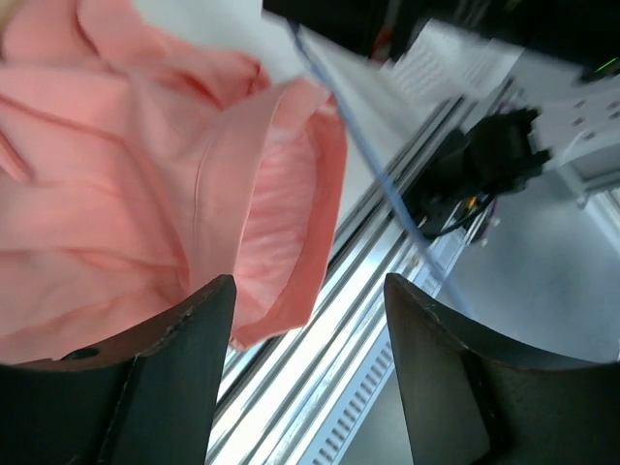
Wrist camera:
Where in the image can you see a metal rail? Write "null" for anything that's not in the picture. -> 320,339
